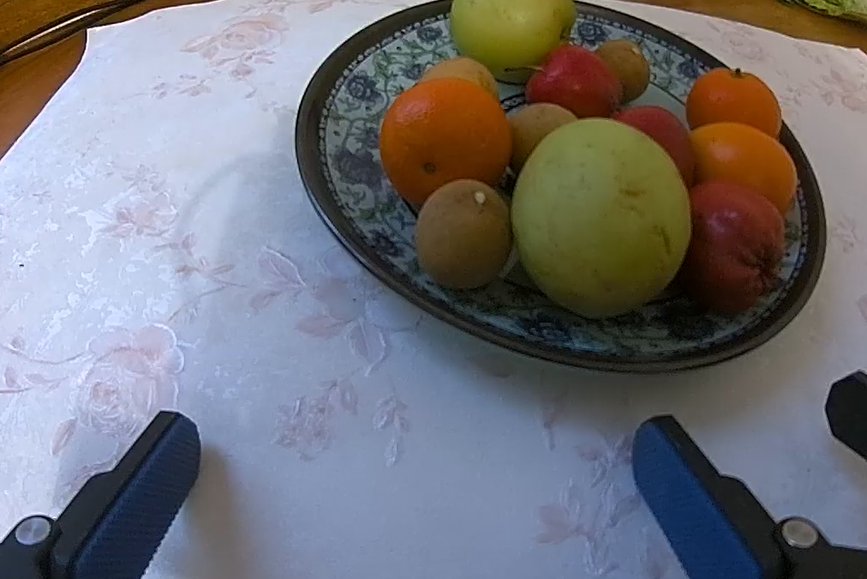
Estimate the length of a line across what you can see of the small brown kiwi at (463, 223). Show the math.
Physical size ≈ 2.5 cm
Opposite edges: (463, 179), (463, 289)
Size in pixels = 289 - 179 = 110 px
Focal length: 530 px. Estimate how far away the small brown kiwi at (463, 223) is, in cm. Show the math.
Distance = focal length × physical size / size in pixels = 530 × 2.5 / 110 = 12.0 cm
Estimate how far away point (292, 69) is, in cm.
21.3
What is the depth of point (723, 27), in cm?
26.0
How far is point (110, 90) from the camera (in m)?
0.213
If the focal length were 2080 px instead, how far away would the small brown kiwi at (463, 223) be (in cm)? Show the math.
Distance = focal length × physical size / size in pixels = 2080 × 2.5 / 110 = 47.3 cm
